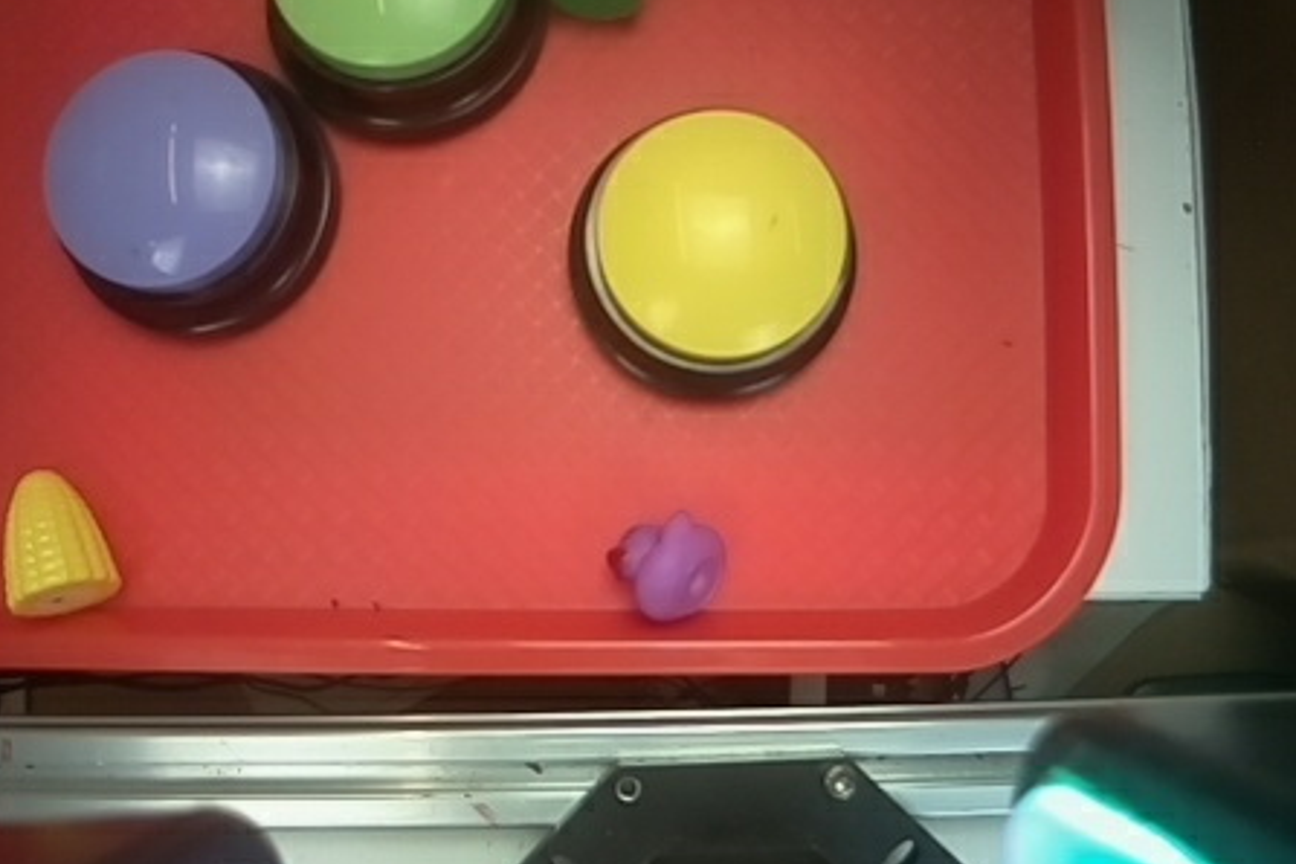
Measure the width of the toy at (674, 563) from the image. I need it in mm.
30

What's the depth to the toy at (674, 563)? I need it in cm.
27.3

